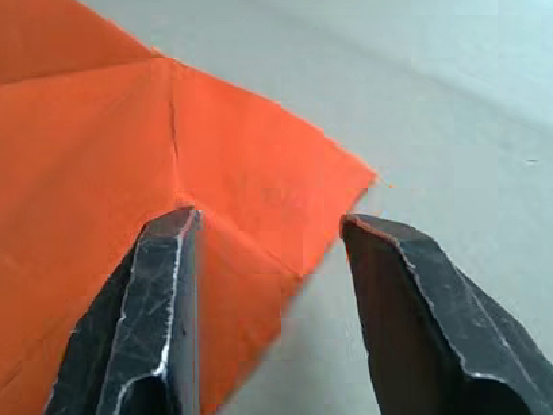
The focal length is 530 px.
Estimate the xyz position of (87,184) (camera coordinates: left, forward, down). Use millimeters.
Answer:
(47, 127, -6)

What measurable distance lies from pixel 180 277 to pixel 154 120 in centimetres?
7.3

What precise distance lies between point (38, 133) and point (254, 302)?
0.245 ft

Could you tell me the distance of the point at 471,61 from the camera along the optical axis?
140 mm

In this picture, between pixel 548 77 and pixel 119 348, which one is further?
pixel 548 77

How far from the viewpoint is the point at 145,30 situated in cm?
14.9

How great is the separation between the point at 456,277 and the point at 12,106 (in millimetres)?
124

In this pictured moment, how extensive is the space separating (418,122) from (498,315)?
2.76 inches

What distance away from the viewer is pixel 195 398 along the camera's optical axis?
0.076 m

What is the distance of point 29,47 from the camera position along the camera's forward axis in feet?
0.493

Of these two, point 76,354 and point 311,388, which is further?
point 311,388

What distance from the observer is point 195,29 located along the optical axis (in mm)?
148

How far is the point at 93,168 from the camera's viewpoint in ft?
0.425

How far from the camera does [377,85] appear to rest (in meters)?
0.136

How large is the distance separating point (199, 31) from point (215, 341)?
0.087 meters

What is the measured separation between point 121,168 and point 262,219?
0.038 m

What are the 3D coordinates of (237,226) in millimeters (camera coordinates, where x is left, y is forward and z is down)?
(9, 120, 4)

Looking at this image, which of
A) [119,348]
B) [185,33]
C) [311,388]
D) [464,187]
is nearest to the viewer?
[119,348]

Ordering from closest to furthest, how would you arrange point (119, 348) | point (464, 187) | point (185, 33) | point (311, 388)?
point (119, 348) → point (311, 388) → point (464, 187) → point (185, 33)

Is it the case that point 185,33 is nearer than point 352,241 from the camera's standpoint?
No

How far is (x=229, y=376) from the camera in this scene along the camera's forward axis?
0.339 feet

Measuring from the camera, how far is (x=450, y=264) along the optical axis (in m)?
0.077

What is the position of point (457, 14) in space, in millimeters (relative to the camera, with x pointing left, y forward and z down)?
(-51, 148, -54)
